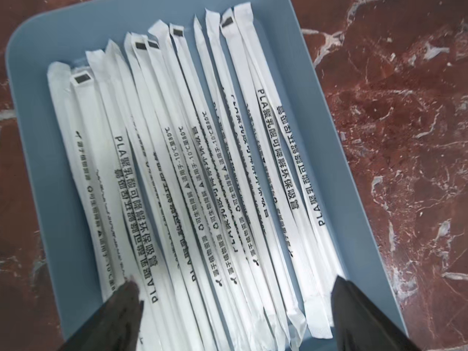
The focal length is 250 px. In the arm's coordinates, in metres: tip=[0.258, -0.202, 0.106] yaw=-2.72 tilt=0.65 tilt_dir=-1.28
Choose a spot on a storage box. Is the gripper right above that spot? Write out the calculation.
Storage box: pixel (33, 128)
Spot straight below the gripper: (225, 247)
Error right in the image ≈ -0.121 m
Error up in the image ≈ 0.072 m
Image right, in the arm's axes = (cos(yaw), sin(yaw)) = (cos(-2.72), sin(-2.72)) = (-0.912, -0.409)
Image up, in the arm's axes = (-sin(yaw), cos(yaw)) = (0.409, -0.912)
Move = error right × image right + error up × image up = -0.121 × (-0.912, -0.409) + 0.072 × (0.409, -0.912) = (0.140, -0.016) m
Target = tip + move = (0.258, -0.202) + (0.140, -0.016) = (0.398, -0.218) m
Distance to move = √(0.140² + (-0.016)²) = 0.141 m
Lined up (within 0.02 m)? 0.141 ≥ 0.02, so no
